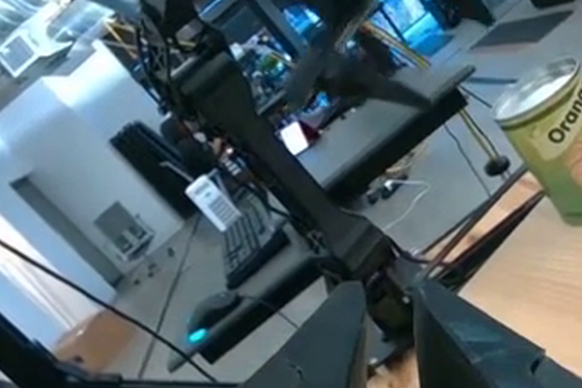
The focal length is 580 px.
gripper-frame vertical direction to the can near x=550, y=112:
down
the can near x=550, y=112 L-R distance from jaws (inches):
right by 5
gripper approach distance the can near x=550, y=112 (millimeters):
301
